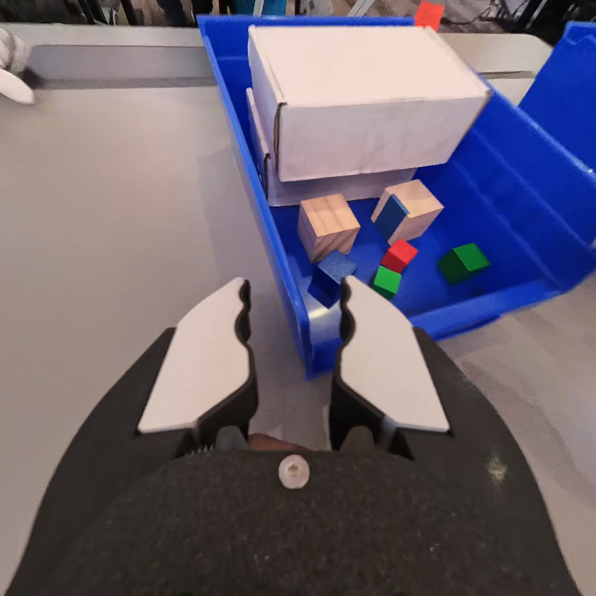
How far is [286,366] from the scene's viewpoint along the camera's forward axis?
7.46 inches

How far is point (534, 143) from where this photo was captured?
18.2 cm

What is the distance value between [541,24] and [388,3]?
136.7 cm

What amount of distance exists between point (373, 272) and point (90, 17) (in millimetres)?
2047

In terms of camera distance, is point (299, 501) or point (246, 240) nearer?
point (299, 501)

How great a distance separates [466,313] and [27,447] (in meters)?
0.29

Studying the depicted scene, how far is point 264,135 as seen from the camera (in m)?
0.20

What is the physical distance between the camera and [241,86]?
0.24 meters

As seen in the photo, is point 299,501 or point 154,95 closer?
point 299,501

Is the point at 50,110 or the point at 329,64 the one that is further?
the point at 50,110

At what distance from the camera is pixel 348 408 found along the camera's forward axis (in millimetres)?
69

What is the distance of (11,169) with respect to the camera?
24.8 cm

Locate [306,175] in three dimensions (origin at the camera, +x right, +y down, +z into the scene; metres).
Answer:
(0.006, -0.096, 0.197)

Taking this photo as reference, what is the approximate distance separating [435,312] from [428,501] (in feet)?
0.45

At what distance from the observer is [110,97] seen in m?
0.32

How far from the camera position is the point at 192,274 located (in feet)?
0.71

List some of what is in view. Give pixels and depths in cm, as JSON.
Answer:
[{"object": "grey counter", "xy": [113, 209], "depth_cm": 23.8}, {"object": "larger green cube", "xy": [464, 262], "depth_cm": 21.5}, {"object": "wooden cube", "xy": [327, 225], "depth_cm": 20.0}, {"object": "blue bin", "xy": [516, 180], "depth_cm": 19.5}, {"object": "small green cube", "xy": [387, 281], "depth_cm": 20.6}, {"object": "red cube", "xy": [399, 255], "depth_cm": 21.8}]

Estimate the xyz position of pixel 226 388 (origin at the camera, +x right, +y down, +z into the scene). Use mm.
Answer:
(-20, 25, 69)
